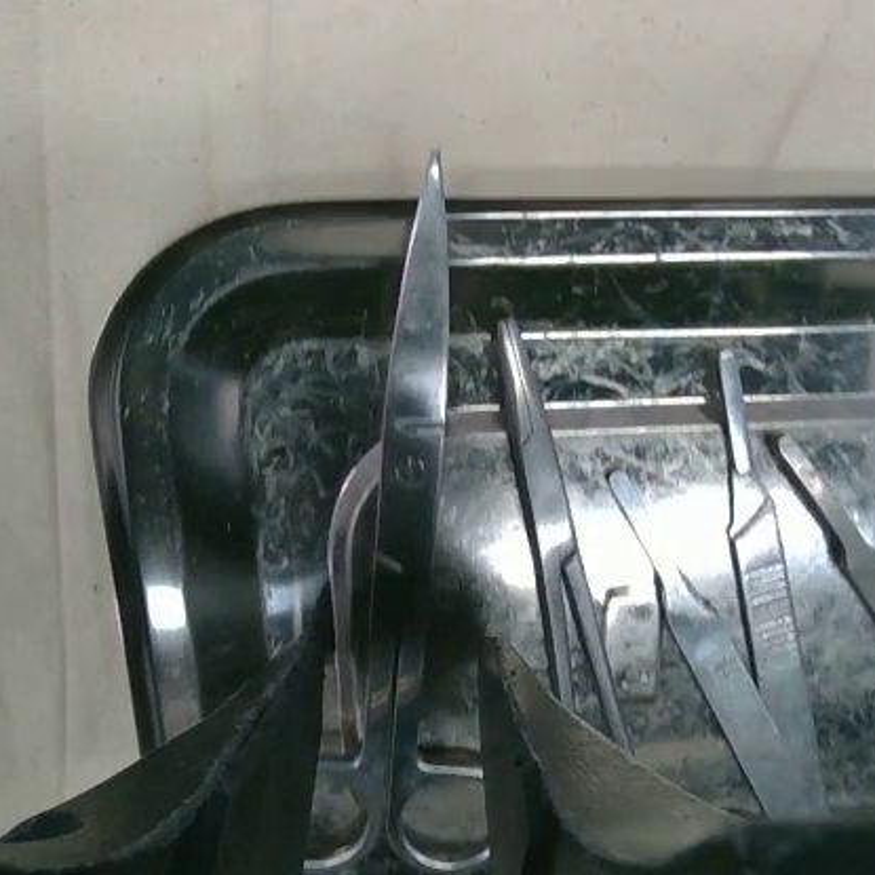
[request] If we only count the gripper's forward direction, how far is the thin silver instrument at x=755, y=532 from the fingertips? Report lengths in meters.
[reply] 0.020 meters
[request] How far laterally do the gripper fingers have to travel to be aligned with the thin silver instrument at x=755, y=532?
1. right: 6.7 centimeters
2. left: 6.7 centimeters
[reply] 1. right: 6.7 centimeters
